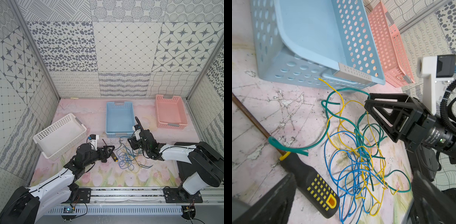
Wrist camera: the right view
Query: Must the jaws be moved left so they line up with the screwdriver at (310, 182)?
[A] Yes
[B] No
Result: [A]
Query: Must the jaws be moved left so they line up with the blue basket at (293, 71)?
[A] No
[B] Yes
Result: [B]
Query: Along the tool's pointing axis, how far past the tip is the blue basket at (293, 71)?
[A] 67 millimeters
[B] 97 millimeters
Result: [B]
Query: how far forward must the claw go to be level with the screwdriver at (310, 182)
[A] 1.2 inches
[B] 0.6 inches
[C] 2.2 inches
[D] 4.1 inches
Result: [A]
